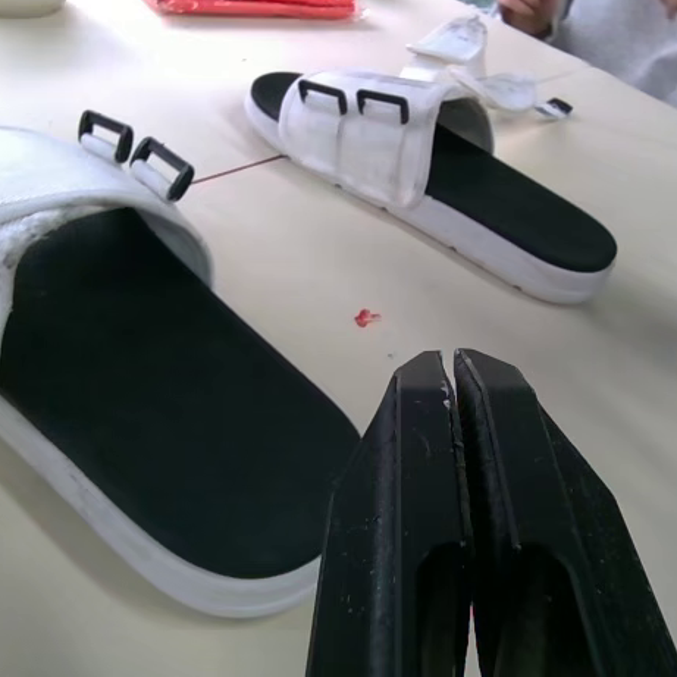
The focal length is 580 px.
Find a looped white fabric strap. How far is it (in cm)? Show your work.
Pixel: (359, 127)
Opposite edges: (339, 184), (383, 75)
Span in pixels = sqrt((383 - 339)**2 + (184 - 75)**2) = 118 px
True span ~ 6.4 cm
Depth = focal length * true span / span in pixels = 580 * 6.4 / 118 = 31.5 cm
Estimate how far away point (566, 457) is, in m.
0.069
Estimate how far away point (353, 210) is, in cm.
33.1
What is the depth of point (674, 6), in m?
0.549
